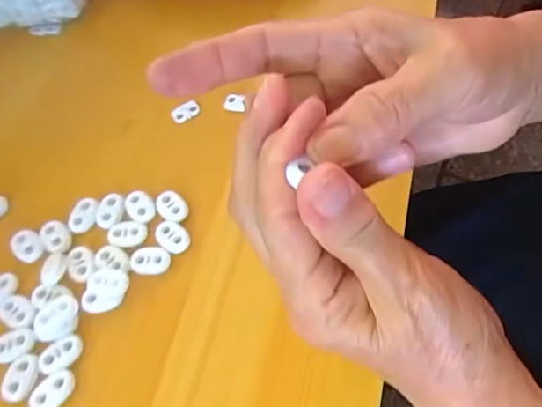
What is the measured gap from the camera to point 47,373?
29.2 centimetres

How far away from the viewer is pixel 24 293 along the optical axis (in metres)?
0.317

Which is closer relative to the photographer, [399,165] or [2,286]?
[399,165]

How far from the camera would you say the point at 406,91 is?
0.572 ft

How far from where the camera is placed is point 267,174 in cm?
18.1

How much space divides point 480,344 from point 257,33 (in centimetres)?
14.8

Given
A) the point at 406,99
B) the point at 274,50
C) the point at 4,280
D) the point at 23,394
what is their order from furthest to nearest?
the point at 4,280, the point at 23,394, the point at 274,50, the point at 406,99

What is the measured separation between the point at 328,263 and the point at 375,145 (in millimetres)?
47

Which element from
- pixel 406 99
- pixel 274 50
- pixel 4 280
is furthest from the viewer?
pixel 4 280

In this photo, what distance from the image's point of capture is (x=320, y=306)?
0.186m

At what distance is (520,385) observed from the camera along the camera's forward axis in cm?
19.7

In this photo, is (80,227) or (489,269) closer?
(80,227)

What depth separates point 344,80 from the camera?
208 mm

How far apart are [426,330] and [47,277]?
226 mm

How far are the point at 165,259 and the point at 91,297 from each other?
0.042m

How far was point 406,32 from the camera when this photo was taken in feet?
0.627

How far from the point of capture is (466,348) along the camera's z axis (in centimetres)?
18.4

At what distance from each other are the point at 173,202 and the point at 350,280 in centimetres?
16.4

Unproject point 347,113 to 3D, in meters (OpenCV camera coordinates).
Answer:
(0.029, -0.033, 0.182)

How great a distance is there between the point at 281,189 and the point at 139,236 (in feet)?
0.537

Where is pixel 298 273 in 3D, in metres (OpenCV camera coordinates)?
(0.011, 0.025, 0.187)

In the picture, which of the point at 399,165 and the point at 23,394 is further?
the point at 23,394

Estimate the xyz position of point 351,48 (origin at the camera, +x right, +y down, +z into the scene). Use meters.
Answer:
(0.033, -0.063, 0.198)
